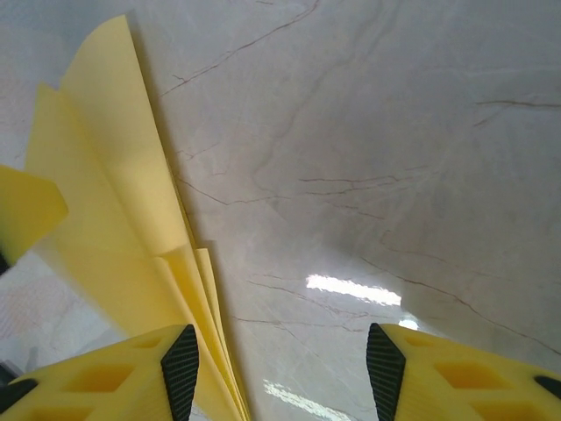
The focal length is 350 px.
Which sits further from the lens, pixel (x=315, y=317) or pixel (x=58, y=95)? Use a full sentence.
In this photo, of pixel (x=58, y=95) and pixel (x=315, y=317), the more distant one is pixel (x=58, y=95).
So how far away from us is pixel (x=517, y=160) in this picture (cm)? Use a full sentence.
The distance from the camera to pixel (x=517, y=160) is 7.9 centimetres.
what depth is pixel (x=120, y=330) at
(Unit: cm) Use a full sentence.
In this image, the depth of pixel (x=120, y=330) is roughly 20.8 centimetres.
